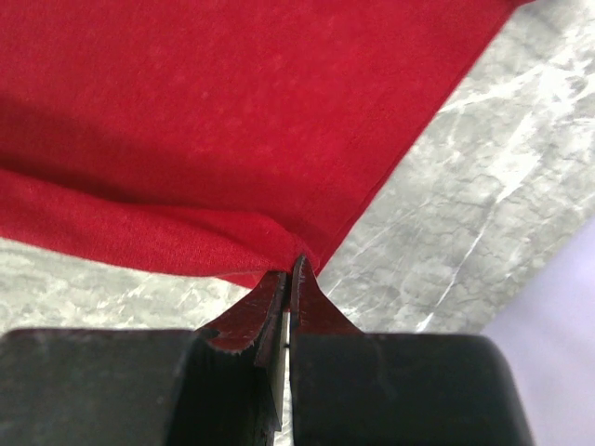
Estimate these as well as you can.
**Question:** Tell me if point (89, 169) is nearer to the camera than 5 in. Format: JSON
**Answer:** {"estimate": false}

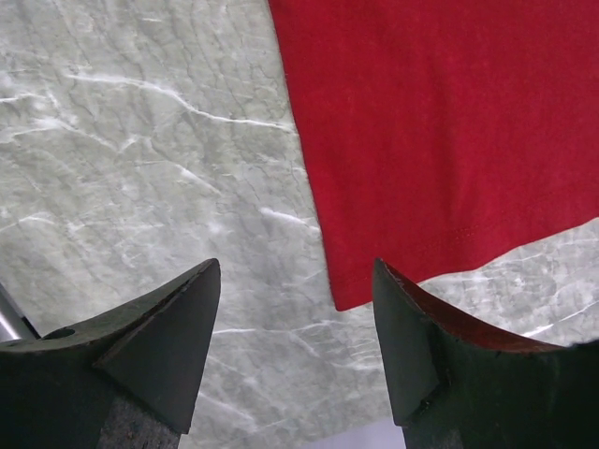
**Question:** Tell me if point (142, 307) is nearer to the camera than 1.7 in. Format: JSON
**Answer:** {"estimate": false}

